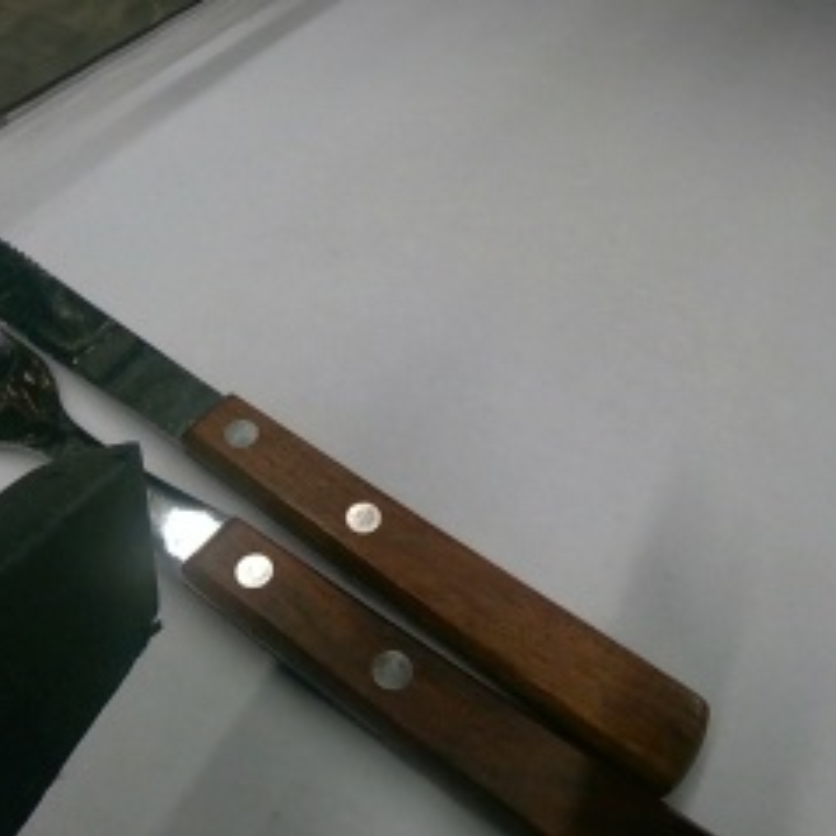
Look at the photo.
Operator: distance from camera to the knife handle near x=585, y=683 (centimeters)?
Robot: 11.2
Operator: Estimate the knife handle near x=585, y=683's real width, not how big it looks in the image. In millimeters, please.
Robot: 14
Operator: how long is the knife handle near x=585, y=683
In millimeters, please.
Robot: 97
